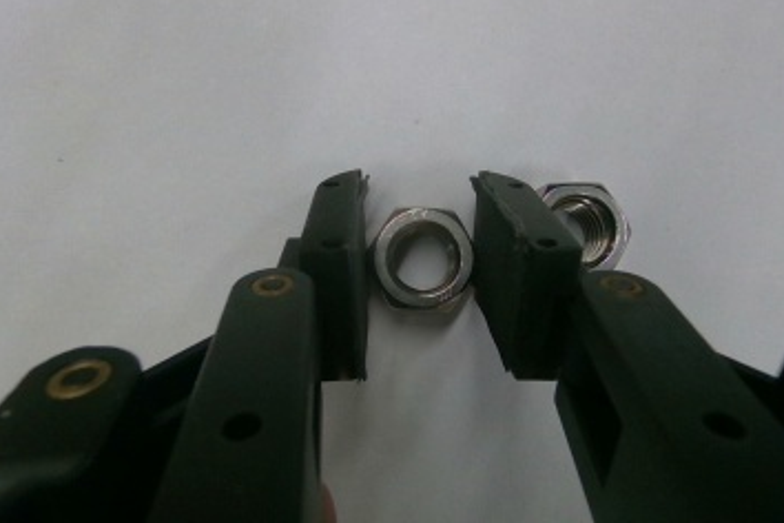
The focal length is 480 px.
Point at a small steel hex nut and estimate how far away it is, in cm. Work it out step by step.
Location: (413, 222)
Endpoints: (423, 209), (423, 309)
Size in the image = 309 - 209 = 100 px
Physical size: about 1.8 cm
Distance from the camera = focal length * physical size / size in the image = 480 * 1.8 / 100 = 8.6 cm
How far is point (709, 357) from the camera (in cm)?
6.4
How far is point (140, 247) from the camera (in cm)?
10.6
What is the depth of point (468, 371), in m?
0.108
